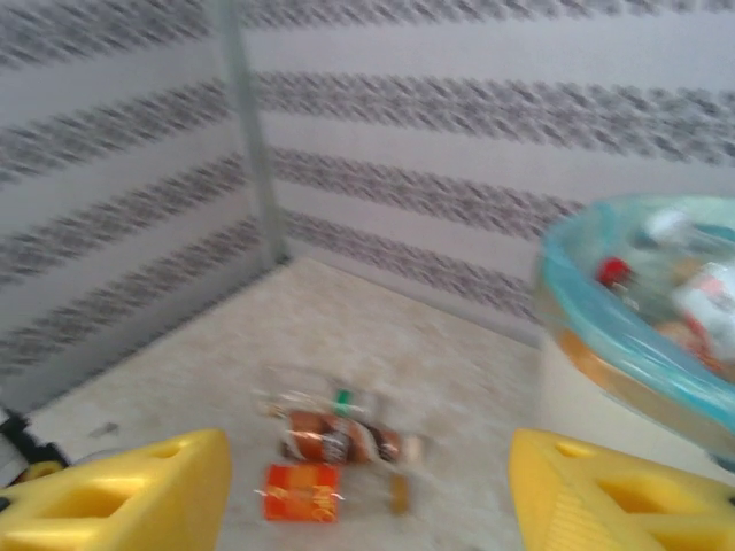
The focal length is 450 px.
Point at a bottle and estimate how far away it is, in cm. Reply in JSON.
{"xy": [310, 493], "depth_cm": 45.8}
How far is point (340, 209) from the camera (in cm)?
84.0
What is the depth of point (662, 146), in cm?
46.9
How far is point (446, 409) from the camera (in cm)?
60.3
